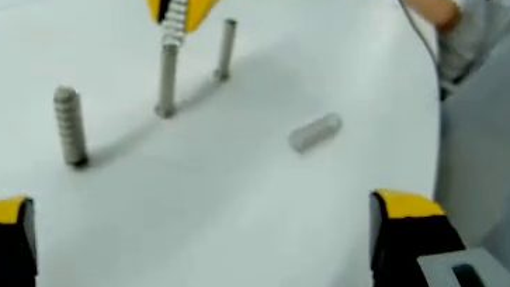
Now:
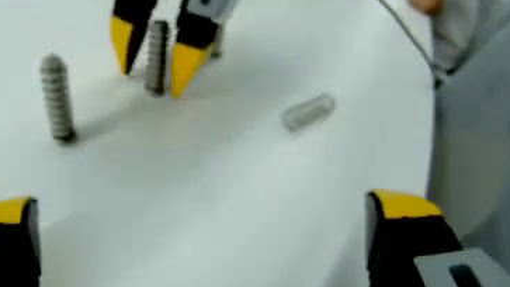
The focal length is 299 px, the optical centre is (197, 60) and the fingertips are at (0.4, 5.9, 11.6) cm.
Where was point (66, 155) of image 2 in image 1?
[79, 179]
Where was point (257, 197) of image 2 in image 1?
[266, 218]
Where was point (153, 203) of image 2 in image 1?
[164, 225]
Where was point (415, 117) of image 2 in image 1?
[421, 132]
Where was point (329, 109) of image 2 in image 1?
[336, 128]
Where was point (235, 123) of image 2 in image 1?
[244, 145]
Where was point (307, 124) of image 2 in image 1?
[314, 144]
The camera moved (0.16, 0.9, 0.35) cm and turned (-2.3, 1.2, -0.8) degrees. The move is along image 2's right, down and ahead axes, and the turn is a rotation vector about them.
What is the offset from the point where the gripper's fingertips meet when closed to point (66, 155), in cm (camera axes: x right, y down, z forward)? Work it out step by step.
In image 1: (79, 179)
Lens distortion: too large to triangulate
Depth ≈ 16.2 cm
Right of the camera ≈ -7.9 cm
Down from the camera ≈ 5.7 cm
Offset = (right, down, depth) − fingertips = (-7.9, 5.7, 16.2) − (0.4, 5.9, 11.6) = (-8.3, -0.2, 4.6) cm
If I closed now, would that point be between the fingertips? no
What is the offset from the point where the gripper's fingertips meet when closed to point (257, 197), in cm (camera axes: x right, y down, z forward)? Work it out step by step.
In image 1: (266, 218)
Lens distortion: too large to triangulate
Depth ≈ 15.6 cm
Right of the camera ≈ 3.4 cm
Down from the camera ≈ 7.8 cm
Offset = (right, down, depth) − fingertips = (3.4, 7.8, 15.6) − (0.4, 5.9, 11.6) = (3.0, 1.9, 4.0) cm
If I closed now, would that point be between the fingertips? no
